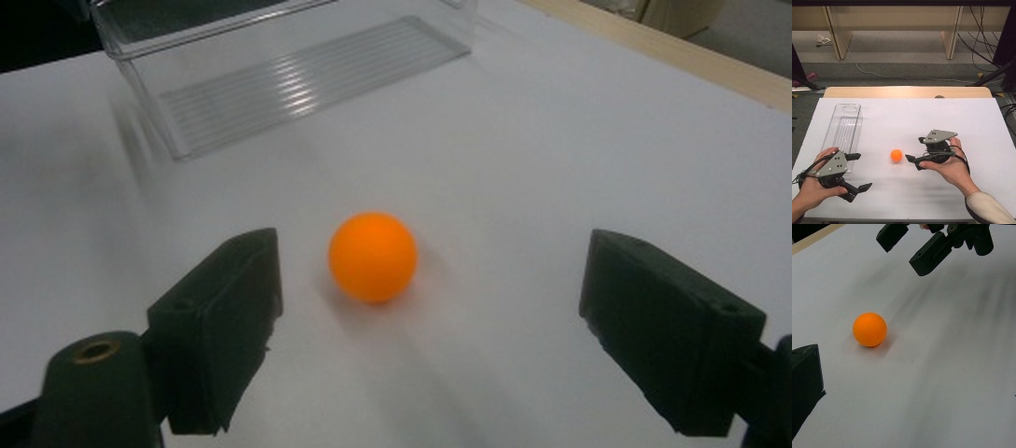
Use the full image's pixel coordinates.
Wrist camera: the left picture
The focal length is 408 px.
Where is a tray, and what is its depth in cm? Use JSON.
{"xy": [280, 64], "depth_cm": 32.8}
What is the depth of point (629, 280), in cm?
8.0
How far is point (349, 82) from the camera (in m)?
0.317
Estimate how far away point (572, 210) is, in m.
0.229
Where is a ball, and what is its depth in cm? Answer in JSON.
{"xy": [372, 256], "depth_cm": 17.0}
